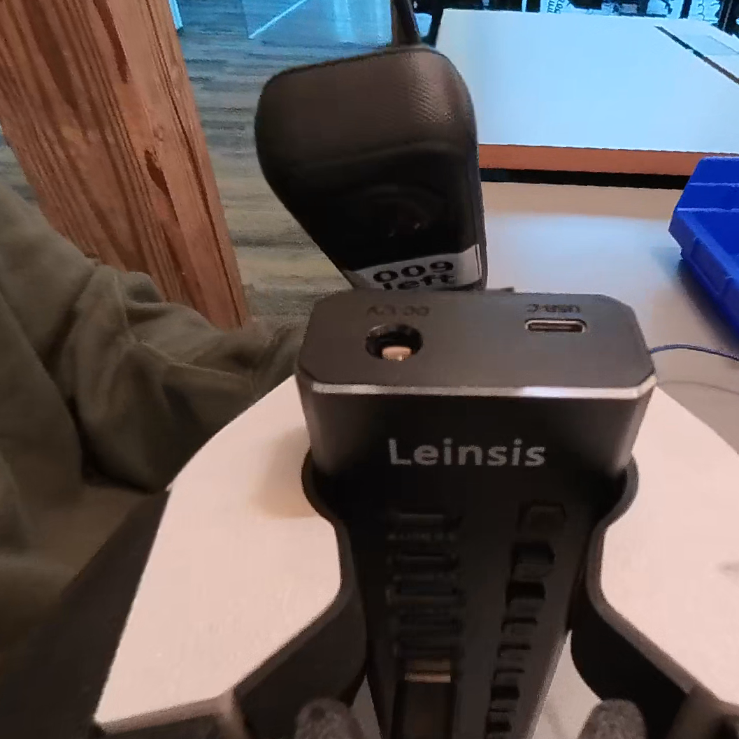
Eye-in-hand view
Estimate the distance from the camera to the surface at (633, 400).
about 7.1 centimetres
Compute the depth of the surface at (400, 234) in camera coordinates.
about 14.0 centimetres
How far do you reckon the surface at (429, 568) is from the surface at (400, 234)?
about 7.9 centimetres
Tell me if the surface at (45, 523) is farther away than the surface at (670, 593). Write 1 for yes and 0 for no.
1
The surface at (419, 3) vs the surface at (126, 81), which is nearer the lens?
the surface at (126, 81)
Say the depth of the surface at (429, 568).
about 9.9 centimetres
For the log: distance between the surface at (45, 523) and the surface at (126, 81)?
about 59.7 centimetres
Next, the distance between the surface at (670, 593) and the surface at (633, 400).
about 2.6 centimetres
